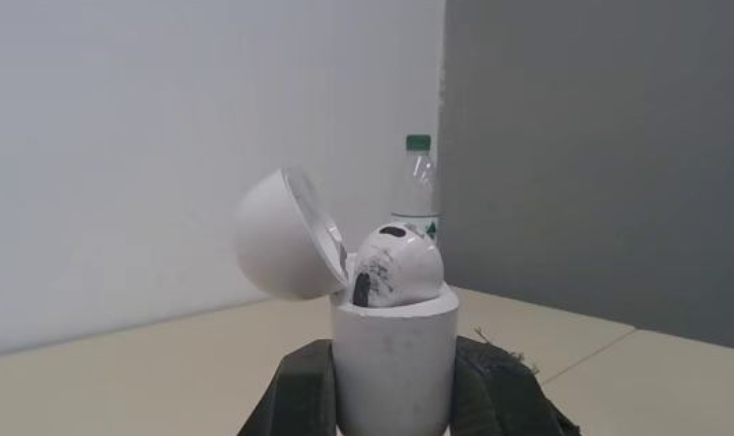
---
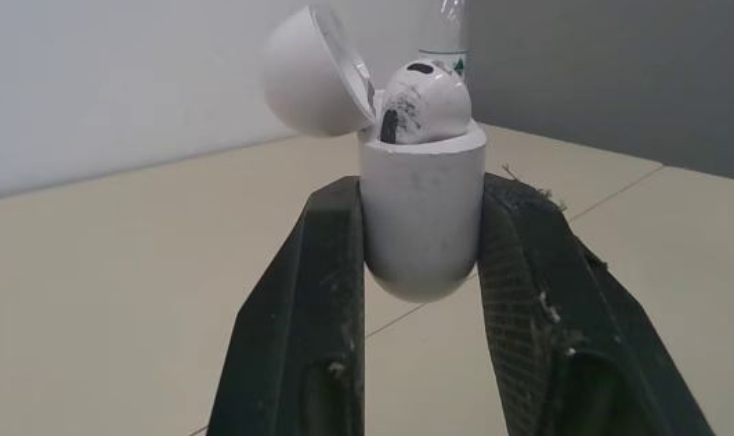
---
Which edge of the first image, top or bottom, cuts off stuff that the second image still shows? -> bottom
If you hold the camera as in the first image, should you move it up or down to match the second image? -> down
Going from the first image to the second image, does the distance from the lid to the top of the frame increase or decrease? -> decrease
